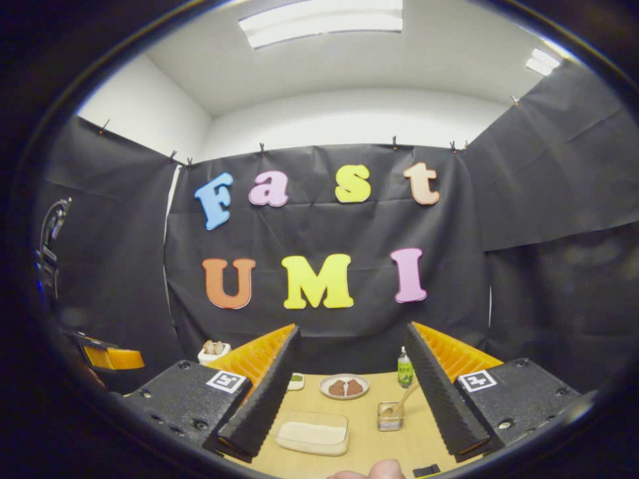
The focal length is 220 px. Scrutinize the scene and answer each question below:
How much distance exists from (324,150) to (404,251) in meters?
0.822

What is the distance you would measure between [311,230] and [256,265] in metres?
0.355

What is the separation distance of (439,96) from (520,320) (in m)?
2.620

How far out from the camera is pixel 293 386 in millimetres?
678

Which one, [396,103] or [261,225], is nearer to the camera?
[261,225]

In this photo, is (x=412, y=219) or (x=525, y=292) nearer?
(x=525, y=292)

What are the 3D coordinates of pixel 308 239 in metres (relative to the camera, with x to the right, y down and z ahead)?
(-0.057, 0.002, 1.085)

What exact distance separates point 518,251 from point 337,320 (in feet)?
3.204

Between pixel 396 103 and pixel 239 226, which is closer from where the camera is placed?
pixel 239 226

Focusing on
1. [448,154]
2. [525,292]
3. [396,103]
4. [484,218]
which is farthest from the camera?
[396,103]

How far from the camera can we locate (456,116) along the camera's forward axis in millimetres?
1507

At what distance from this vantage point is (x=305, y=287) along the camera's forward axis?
1.035 m

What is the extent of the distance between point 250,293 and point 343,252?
0.536 metres

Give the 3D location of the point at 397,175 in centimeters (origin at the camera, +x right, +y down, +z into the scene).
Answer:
(43.7, -42.7, 112.2)

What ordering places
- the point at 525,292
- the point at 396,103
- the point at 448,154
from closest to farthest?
the point at 525,292
the point at 448,154
the point at 396,103

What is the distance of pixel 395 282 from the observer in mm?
976

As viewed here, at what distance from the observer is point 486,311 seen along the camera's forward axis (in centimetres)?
80.9

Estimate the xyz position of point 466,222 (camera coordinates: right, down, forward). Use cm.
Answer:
(80.0, -11.3, 96.8)

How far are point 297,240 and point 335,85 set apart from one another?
208.6 cm

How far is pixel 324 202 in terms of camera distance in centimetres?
111.9

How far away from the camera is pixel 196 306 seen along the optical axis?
3.182 feet

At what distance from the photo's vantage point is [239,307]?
39.80 inches

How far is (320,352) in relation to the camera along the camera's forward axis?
0.933m
